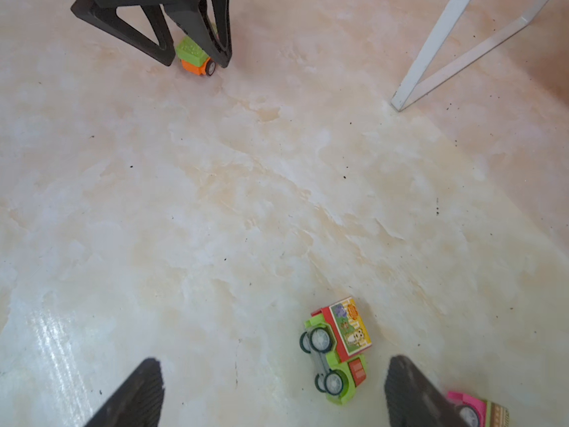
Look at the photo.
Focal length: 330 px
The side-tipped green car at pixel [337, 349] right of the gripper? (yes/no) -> yes
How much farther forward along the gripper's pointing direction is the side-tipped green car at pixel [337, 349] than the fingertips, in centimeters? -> 7.5 centimeters
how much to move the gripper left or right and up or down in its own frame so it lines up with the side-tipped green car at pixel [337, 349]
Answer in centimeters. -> right 4.0 centimeters, then down 8.5 centimeters
